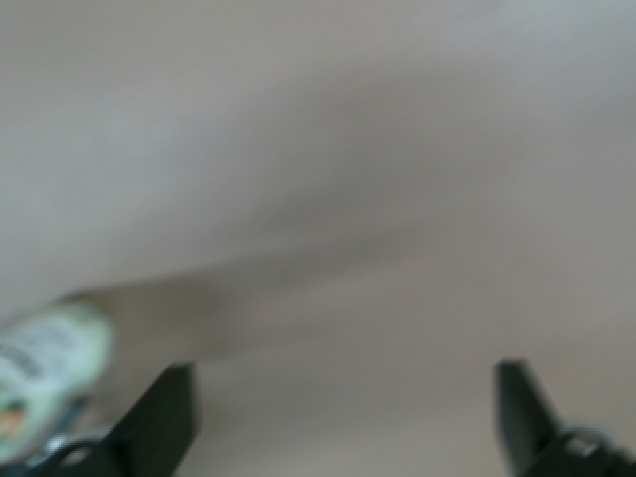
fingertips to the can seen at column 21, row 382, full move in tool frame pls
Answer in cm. 23.4 centimeters left; 9.6 centimeters down; 17.7 centimeters forward
